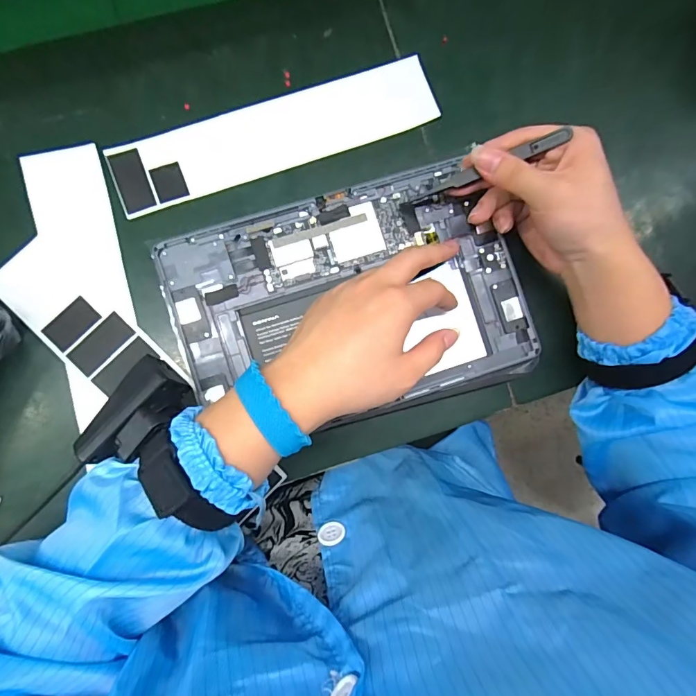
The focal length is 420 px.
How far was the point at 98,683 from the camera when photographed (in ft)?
0.753

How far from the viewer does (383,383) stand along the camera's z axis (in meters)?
0.255

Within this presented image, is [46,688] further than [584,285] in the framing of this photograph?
No

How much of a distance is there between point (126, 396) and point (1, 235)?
0.187 metres

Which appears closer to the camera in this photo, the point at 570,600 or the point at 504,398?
the point at 570,600

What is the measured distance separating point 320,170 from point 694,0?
0.359 metres

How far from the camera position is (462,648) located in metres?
0.191

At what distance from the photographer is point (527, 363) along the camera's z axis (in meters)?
0.329

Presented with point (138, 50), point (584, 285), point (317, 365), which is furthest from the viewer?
point (138, 50)

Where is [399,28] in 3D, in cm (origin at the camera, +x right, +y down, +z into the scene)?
(4.4, -27.0, 35.8)

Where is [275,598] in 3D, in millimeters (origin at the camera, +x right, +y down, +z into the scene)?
(-48, 165, 279)

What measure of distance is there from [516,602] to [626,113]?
0.403 metres

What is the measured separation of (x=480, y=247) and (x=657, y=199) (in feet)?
0.582

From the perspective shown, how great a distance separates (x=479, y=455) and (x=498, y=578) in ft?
1.024

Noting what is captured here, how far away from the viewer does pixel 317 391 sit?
24.2cm

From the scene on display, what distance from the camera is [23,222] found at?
12.96 inches

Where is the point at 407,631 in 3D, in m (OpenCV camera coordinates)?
(0.028, 0.136, 0.203)

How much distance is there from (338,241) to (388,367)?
0.391 feet

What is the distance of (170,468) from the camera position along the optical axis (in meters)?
0.233

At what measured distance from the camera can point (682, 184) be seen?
1.239ft

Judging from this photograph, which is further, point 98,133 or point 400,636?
point 98,133

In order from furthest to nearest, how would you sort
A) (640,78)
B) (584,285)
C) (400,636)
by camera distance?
1. (640,78)
2. (584,285)
3. (400,636)

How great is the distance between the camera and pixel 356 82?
35.6 cm
